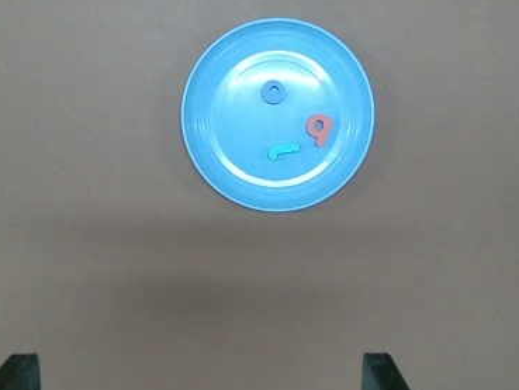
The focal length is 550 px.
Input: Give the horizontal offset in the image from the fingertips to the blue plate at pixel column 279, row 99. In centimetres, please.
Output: right 5.3 centimetres
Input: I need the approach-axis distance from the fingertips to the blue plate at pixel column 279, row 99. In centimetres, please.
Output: 42.1 centimetres
